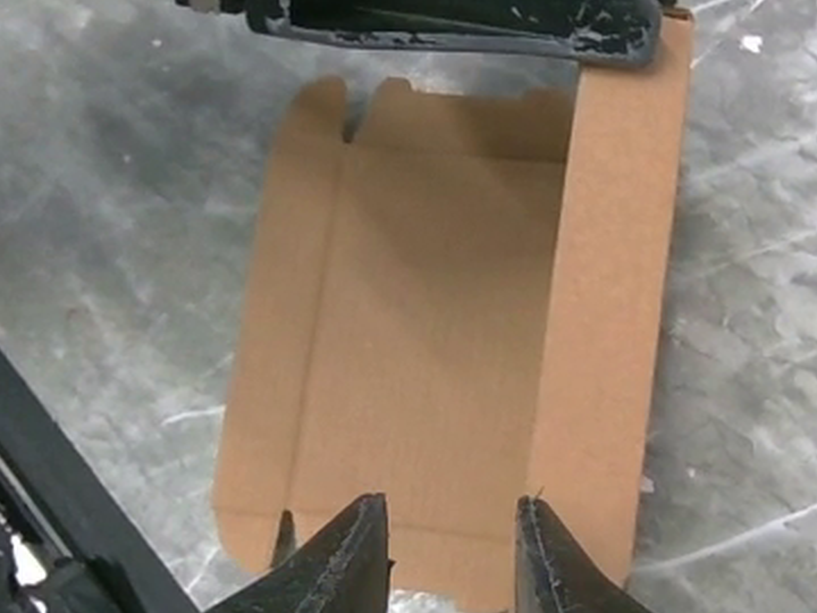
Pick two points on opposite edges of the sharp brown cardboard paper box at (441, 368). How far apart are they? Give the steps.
Actual size ≈ 16.1 cm
Endpoints: (415, 589), (475, 97)
Size in pixels = √((475 - 415)² + (589 - 97)²) = 496 px
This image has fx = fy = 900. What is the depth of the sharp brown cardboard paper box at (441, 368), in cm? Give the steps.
Depth = focal length · actual size / size in pixels = 900 · 16.1 / 496 = 29.2 cm
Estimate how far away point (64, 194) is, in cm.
32.4
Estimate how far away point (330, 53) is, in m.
0.311
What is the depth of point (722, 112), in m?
0.279
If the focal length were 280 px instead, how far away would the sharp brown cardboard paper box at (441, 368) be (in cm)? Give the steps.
Depth = focal length · actual size / size in pixels = 280 · 16.1 / 496 = 9.1 cm
